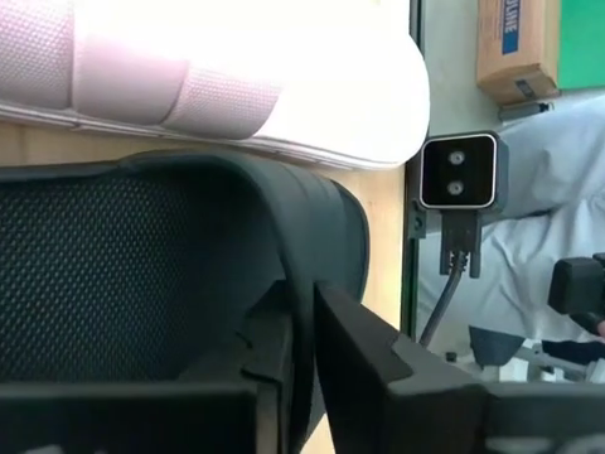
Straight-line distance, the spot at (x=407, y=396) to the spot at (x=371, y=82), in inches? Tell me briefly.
Estimated: 6.3 inches.
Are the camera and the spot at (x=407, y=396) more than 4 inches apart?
no
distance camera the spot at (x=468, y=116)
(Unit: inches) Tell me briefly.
Estimated at 110.3 inches.
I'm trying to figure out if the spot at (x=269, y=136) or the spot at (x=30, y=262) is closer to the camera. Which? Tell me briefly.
That's the spot at (x=30, y=262).
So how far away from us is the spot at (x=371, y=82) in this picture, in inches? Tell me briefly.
Estimated at 7.3 inches.
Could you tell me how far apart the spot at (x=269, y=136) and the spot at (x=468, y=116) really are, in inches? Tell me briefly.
Best guess: 117.0 inches.
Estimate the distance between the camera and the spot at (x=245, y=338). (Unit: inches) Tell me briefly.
2.8 inches from the camera.
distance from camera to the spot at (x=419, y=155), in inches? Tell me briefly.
I'd estimate 10.4 inches.
